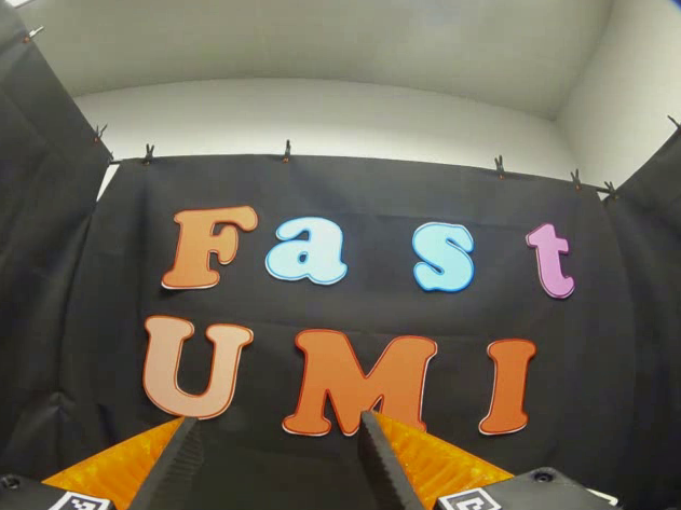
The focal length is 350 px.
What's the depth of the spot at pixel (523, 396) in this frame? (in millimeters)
678
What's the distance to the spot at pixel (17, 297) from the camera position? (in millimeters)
577
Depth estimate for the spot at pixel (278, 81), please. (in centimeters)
211.7
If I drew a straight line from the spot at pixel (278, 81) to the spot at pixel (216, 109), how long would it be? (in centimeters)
50.6
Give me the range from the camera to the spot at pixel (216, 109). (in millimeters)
1998
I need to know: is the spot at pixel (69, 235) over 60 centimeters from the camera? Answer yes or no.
yes
